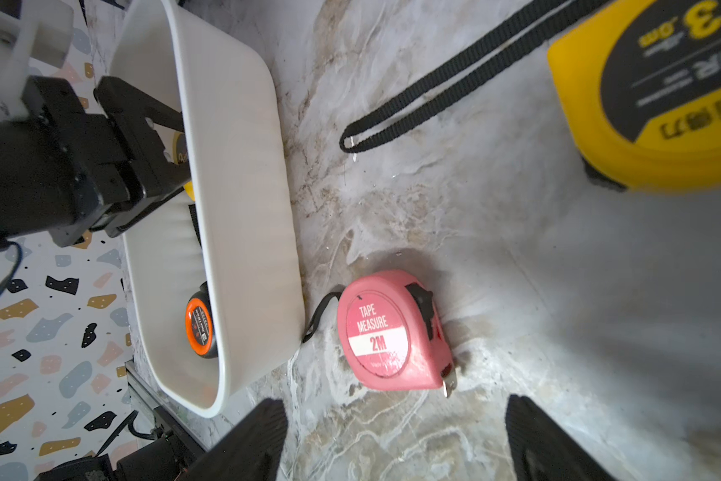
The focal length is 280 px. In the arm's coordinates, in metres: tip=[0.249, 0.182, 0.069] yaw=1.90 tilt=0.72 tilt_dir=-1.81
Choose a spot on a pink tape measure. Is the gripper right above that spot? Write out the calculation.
Pink tape measure: at (383, 332)
Where the gripper would land: (466, 351)
Error right in the picture ≈ -0.036 m
Error up in the picture ≈ 0.007 m
Picture right, in the arm's axes = (cos(yaw), sin(yaw)) = (cos(1.90), sin(1.90)) = (-0.323, 0.946)
Picture up, in the arm's axes = (-sin(yaw), cos(yaw)) = (-0.946, -0.323)
Move = error right × picture right + error up × picture up = -0.036 × (-0.323, 0.946) + 0.007 × (-0.946, -0.323) = (0.005, -0.036) m
Goal = tip + move = (0.249, 0.182) + (0.005, -0.036) = (0.254, 0.146) m
Distance to move = √(0.005² + (-0.036)²) = 0.036 m
Lined up (within 0.02 m)? 0.036 ≥ 0.02, so no
